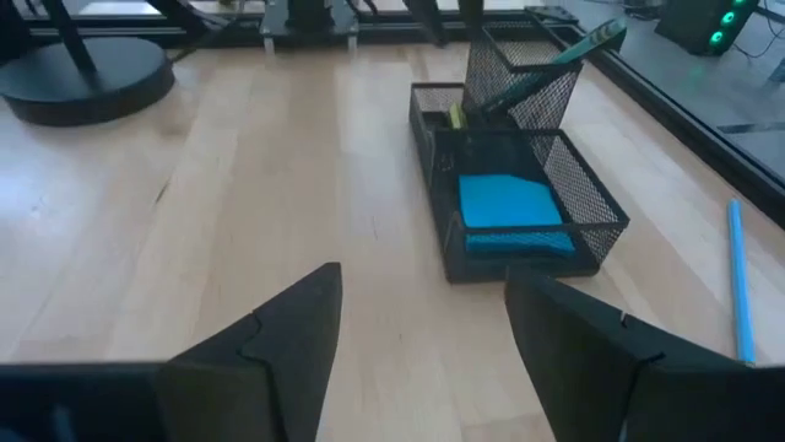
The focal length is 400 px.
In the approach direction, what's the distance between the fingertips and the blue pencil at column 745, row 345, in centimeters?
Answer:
9.5cm
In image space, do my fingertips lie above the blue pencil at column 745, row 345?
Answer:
yes
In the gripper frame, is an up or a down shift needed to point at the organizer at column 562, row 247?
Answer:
down
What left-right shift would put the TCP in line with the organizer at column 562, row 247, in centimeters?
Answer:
right 9.9cm
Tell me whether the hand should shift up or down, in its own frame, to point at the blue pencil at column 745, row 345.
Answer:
down
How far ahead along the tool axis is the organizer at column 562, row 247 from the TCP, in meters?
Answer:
0.137m
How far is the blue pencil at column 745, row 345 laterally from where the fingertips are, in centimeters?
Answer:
right 19.8cm
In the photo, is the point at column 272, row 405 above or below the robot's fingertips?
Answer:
below
